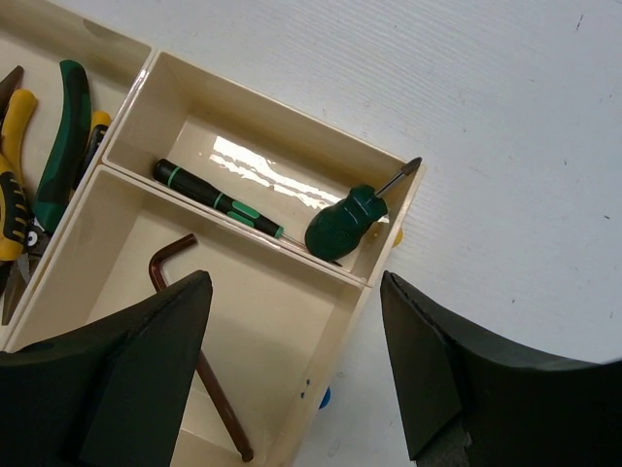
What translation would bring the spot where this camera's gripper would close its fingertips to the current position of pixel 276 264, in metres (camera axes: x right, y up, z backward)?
(-0.019, -0.001, -0.126)

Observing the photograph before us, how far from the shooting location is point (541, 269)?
11.18 inches

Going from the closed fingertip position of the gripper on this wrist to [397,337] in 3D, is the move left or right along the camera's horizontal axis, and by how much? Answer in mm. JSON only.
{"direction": "right", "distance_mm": 34}

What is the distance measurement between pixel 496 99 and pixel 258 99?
19.0 centimetres

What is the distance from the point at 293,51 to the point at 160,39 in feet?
0.335

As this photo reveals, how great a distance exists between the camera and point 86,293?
25.3 cm

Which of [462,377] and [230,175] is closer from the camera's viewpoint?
[462,377]

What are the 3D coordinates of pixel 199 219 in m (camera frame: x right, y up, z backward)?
(-0.081, 0.014, -0.276)

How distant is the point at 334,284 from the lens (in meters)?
0.275

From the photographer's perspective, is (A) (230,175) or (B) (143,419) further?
(A) (230,175)

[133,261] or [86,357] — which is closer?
[86,357]

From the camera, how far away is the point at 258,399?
0.884 feet

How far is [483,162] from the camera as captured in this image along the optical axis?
0.289 meters

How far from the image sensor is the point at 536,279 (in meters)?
0.283

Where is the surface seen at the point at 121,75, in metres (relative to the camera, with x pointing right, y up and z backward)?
(-0.140, 0.121, -0.279)

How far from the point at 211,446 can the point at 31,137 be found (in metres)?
0.260

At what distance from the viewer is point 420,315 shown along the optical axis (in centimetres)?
9.9

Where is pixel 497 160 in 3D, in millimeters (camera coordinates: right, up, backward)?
(142, 60, -289)

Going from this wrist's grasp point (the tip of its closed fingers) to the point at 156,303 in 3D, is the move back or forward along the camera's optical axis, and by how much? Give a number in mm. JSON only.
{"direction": "back", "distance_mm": 41}

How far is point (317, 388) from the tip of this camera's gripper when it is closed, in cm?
8.7

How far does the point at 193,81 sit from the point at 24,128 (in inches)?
5.65

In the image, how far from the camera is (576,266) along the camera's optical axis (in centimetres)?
28.5

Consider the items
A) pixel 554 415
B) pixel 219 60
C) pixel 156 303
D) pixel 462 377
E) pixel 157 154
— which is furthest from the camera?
pixel 219 60

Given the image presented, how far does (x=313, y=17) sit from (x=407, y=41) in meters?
0.076

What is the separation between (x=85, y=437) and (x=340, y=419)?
0.234 metres

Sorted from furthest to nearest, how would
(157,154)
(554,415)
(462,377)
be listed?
(157,154), (462,377), (554,415)

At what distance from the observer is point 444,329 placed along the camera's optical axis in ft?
0.296
